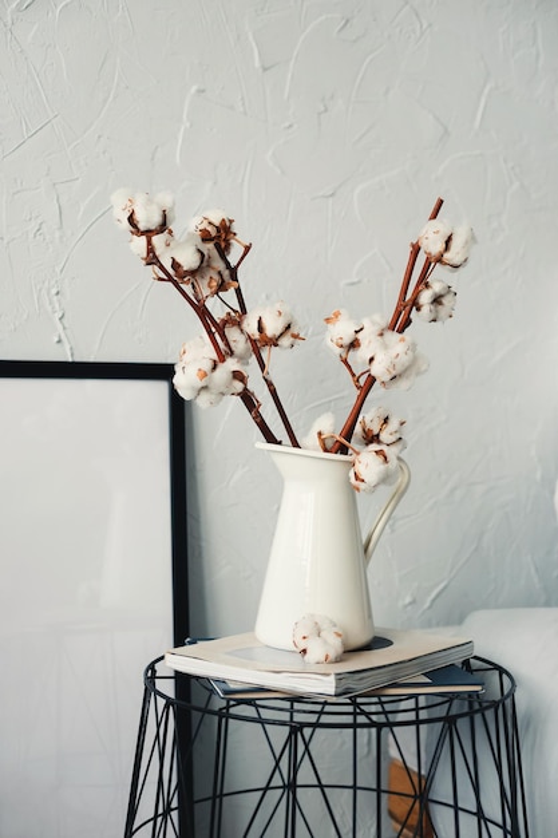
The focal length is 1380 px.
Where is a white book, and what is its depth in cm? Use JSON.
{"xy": [320, 676], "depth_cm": 132.3}
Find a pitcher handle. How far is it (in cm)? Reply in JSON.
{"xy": [387, 510], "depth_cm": 149.6}
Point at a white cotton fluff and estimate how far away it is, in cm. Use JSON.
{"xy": [142, 209], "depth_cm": 136.0}
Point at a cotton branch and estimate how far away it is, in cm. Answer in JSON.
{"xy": [394, 324], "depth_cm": 145.6}
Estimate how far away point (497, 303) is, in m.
1.837
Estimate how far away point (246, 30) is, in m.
1.713
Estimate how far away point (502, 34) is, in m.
1.855
